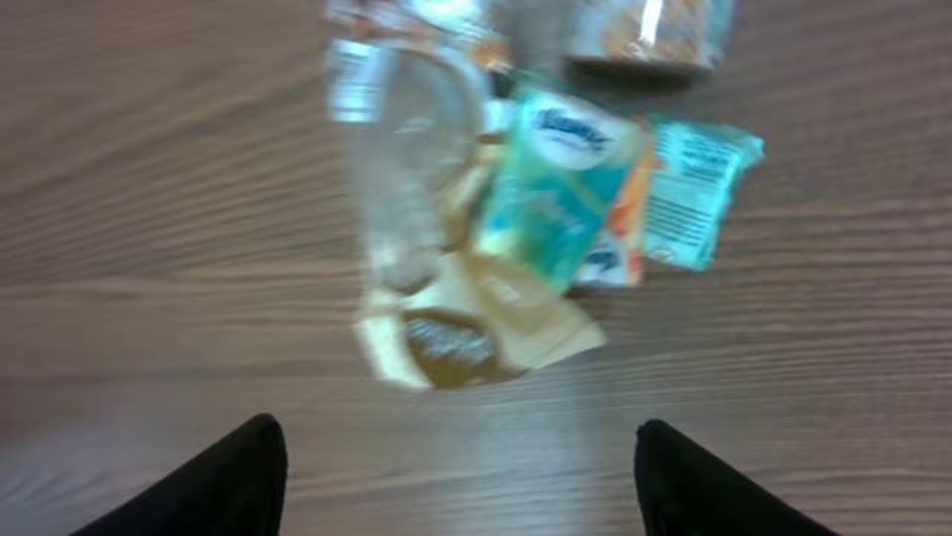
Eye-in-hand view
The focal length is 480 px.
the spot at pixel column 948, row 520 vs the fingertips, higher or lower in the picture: lower
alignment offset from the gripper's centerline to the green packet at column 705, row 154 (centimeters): right: 10.6 / up: 2.6
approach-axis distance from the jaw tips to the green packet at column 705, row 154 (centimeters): 15.0
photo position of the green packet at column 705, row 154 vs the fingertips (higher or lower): higher
